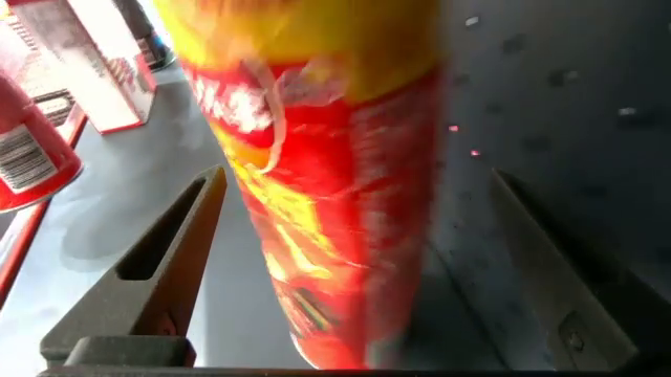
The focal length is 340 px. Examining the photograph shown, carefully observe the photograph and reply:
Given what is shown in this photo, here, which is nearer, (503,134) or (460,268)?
(503,134)

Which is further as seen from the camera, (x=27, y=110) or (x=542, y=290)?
(x=27, y=110)

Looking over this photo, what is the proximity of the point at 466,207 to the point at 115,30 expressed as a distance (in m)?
0.370

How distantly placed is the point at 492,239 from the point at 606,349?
11.2 centimetres

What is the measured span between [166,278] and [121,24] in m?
0.374

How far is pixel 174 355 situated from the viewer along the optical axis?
0.062m

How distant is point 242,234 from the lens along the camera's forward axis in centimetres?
27.5

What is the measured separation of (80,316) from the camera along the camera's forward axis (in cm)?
6.8

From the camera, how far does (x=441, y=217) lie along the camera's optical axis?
219 millimetres

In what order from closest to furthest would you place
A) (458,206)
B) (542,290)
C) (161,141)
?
(542,290), (458,206), (161,141)

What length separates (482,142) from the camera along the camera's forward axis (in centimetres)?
16.4

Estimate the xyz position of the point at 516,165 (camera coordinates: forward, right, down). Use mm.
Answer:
(147, 79, -11)

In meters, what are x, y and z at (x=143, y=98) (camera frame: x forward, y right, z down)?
(0.391, -0.217, -0.105)

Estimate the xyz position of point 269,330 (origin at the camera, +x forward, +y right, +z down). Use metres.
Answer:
(0.220, -0.040, 0.089)

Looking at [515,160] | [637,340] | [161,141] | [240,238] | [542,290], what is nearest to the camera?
[637,340]

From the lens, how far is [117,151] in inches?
14.33

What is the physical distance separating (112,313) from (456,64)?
16.6cm

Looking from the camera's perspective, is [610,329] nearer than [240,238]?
Yes

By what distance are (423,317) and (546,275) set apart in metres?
0.135

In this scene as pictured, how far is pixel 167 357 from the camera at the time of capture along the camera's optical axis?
0.202ft

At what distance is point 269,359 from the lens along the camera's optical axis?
0.207 meters

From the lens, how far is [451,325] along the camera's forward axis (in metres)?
0.206

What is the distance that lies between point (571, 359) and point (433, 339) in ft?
0.428
